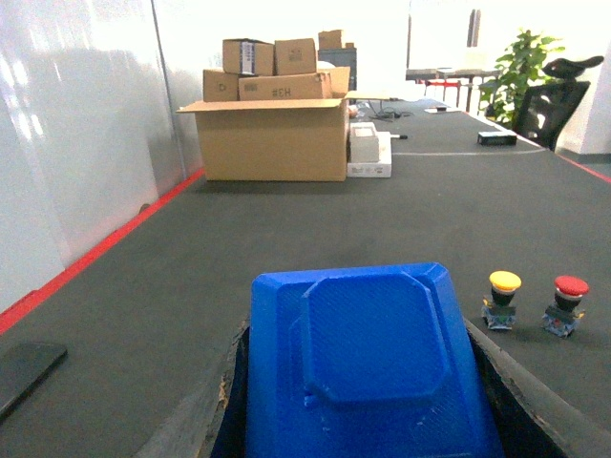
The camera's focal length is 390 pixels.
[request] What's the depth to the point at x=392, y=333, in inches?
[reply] 2.9 in
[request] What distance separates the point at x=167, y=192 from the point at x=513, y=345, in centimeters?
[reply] 103.2 cm
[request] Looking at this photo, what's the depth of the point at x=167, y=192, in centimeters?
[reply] 119.1 cm
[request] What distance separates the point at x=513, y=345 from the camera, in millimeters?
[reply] 502 mm
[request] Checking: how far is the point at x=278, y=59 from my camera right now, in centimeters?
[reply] 114.7 cm
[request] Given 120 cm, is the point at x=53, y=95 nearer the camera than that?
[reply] yes
